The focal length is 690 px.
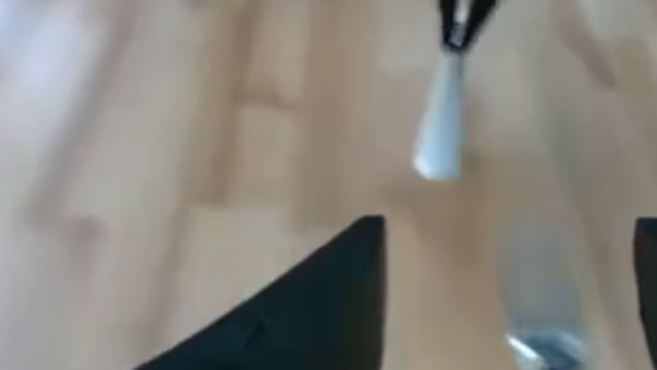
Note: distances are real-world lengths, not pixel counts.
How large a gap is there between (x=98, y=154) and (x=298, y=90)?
0.357 feet

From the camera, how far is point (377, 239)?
9.8cm

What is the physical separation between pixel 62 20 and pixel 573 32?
13.19 inches

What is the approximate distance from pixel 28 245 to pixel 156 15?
0.19m

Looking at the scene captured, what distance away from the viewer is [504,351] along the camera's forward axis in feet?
0.86

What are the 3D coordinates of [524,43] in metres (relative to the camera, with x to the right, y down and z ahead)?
(0.117, -0.084, 0.394)

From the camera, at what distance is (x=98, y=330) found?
30.7cm

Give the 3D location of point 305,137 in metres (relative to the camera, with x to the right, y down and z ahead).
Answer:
(-0.011, -0.025, 0.368)

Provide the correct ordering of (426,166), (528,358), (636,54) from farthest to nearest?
(636,54), (426,166), (528,358)

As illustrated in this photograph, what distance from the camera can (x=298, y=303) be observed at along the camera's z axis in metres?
0.08

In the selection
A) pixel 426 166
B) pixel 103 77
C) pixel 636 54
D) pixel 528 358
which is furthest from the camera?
pixel 103 77

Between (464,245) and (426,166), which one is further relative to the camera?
(426,166)

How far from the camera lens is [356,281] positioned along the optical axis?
82mm

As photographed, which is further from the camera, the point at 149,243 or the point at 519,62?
the point at 519,62

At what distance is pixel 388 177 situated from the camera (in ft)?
1.11

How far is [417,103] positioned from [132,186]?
5.93 inches

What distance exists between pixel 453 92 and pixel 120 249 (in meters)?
0.17

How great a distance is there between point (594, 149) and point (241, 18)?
24.7cm

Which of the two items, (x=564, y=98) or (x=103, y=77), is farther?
(x=103, y=77)

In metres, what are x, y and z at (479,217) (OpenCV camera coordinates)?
(0.069, 0.015, 0.310)

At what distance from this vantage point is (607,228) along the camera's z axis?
0.29 metres

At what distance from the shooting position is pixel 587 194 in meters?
0.31

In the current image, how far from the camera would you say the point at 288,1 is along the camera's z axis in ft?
1.52
